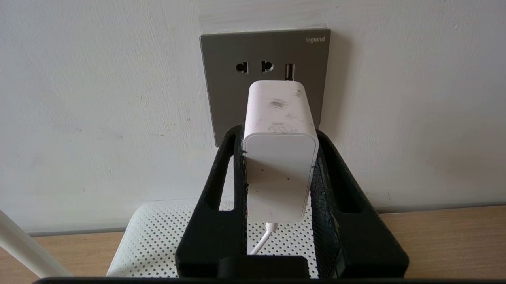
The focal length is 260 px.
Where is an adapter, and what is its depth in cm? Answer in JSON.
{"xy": [280, 157], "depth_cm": 10.5}
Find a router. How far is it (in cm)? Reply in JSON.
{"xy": [158, 236], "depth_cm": 21.7}
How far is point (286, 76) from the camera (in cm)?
17.5
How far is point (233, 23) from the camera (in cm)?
16.1
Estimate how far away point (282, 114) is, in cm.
10.8
